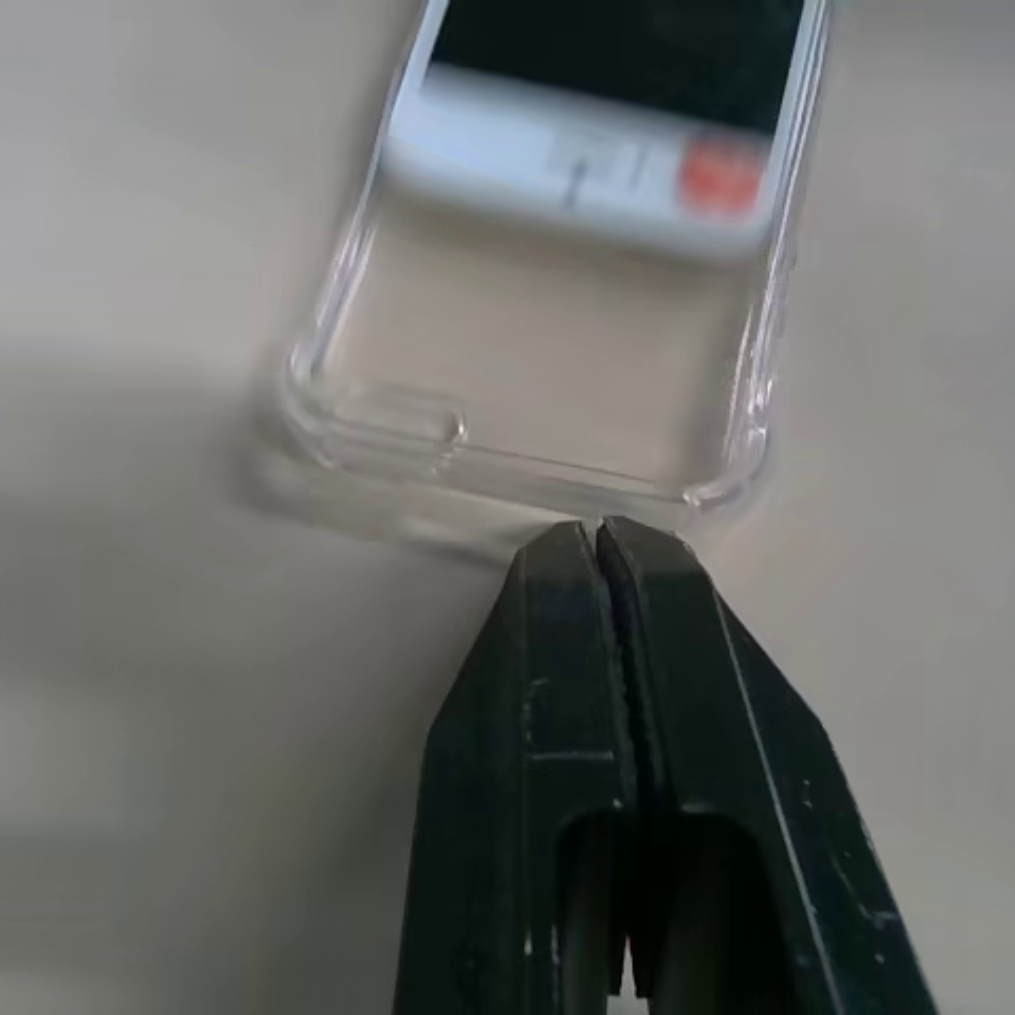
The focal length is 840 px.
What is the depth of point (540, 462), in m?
0.10
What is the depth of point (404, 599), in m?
0.10
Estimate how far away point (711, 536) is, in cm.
9.9
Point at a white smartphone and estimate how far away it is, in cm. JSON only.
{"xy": [637, 121], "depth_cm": 11.3}
